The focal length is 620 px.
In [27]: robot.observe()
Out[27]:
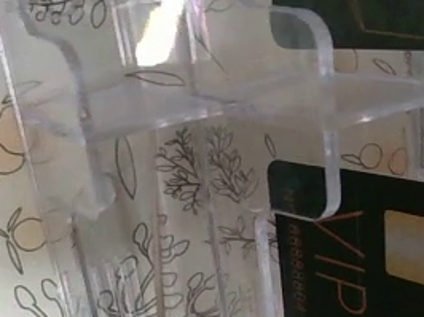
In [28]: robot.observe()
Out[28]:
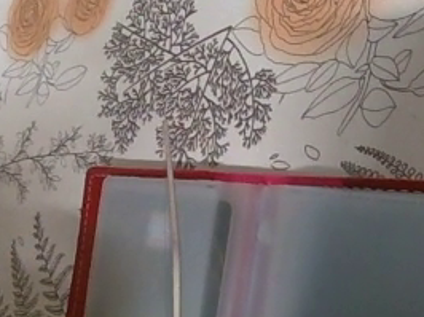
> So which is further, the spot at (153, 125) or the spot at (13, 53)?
spot at (13, 53)
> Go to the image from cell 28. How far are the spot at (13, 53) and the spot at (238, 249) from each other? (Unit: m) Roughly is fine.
0.16
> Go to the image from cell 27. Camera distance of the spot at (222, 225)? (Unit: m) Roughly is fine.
0.13
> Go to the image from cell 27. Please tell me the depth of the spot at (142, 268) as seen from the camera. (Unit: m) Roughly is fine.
0.13
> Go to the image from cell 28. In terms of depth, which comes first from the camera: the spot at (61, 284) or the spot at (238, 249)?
spot at (238, 249)
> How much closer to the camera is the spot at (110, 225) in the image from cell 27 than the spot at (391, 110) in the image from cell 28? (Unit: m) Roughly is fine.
0.03
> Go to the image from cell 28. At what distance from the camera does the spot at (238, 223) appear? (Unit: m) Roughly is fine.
0.18
